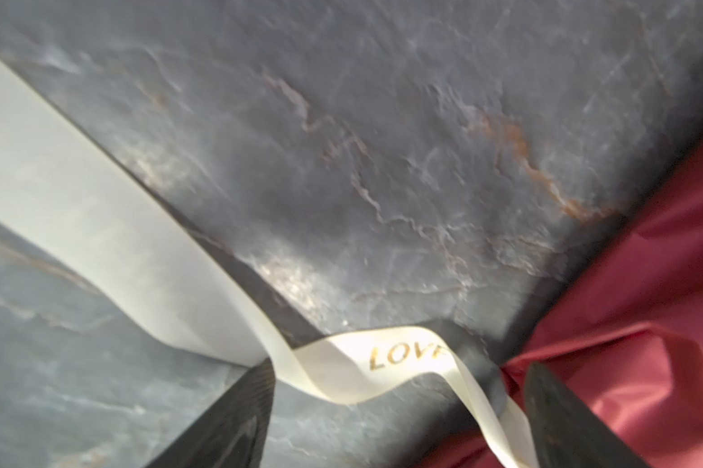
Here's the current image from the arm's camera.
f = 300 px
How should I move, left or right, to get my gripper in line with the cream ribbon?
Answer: Left.
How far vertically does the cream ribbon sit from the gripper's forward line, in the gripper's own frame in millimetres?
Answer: 66mm up.
